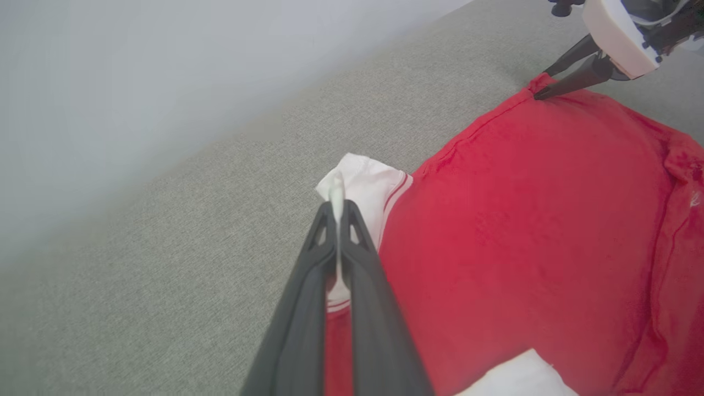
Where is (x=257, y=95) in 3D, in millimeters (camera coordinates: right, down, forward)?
(-175, -172, 491)

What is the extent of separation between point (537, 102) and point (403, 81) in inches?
6.39

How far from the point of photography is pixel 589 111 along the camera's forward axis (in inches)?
11.93

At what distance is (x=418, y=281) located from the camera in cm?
21.1

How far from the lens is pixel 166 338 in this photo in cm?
20.1

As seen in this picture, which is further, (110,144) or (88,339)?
(110,144)

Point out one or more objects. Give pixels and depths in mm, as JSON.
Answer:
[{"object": "pale wall", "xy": [138, 72], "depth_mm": 358}]

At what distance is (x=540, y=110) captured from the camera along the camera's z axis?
304 millimetres

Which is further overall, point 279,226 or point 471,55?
point 471,55

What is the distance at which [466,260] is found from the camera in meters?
0.218

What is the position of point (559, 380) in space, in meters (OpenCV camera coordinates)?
(0.136, 0.126, 0.169)

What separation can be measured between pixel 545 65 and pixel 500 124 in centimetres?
15.1

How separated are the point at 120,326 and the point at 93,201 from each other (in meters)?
0.325

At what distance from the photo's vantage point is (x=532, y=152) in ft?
0.892

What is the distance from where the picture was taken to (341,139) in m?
0.303

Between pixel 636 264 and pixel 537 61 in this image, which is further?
pixel 537 61

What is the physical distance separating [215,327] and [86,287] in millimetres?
143

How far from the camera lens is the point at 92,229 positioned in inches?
10.90
